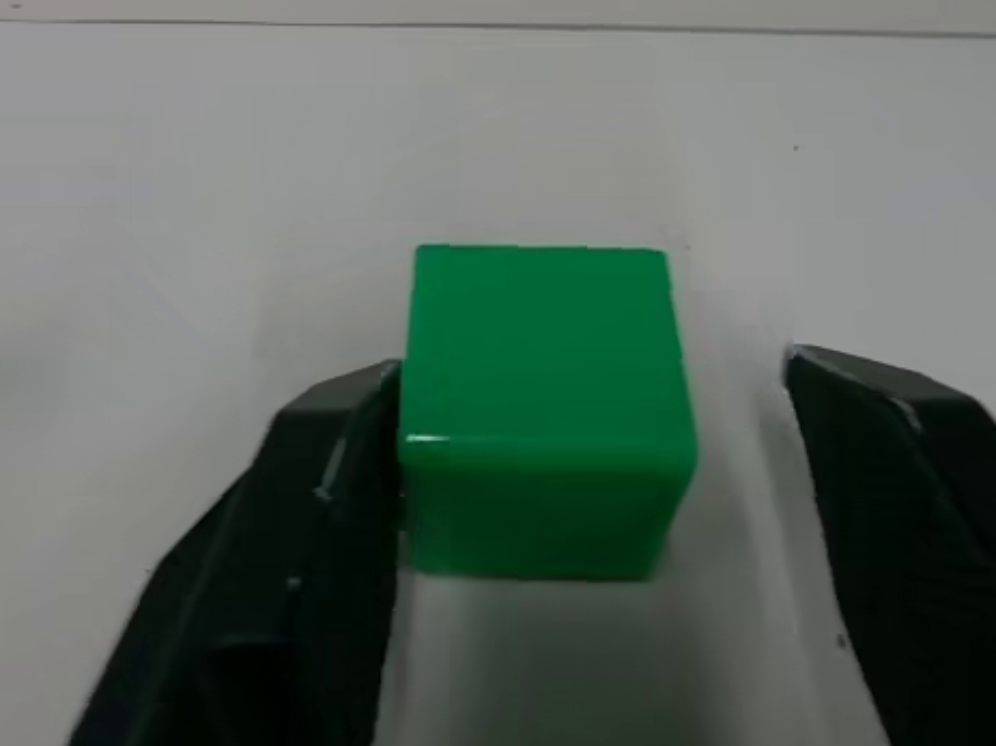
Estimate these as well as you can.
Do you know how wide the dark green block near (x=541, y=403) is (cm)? 2.9 cm.
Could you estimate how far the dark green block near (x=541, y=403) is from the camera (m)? 0.084 m.
